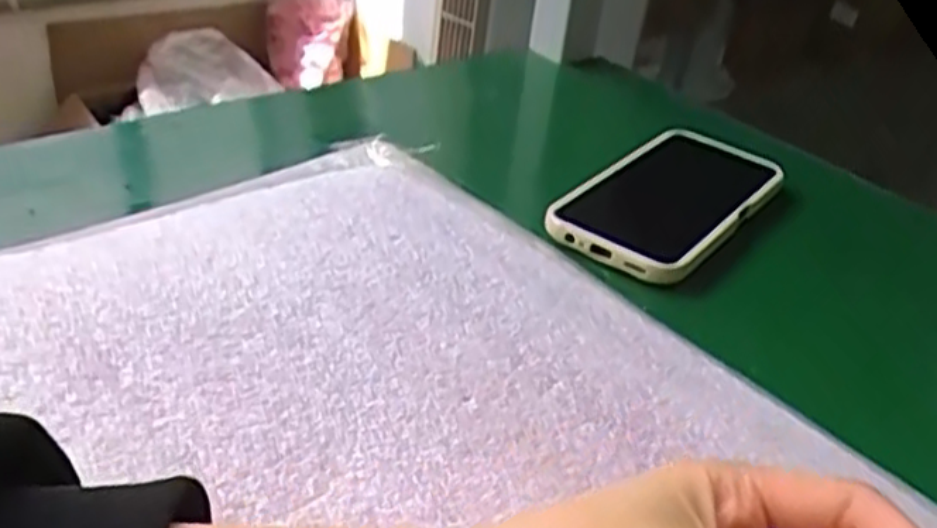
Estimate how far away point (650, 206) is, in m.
0.54
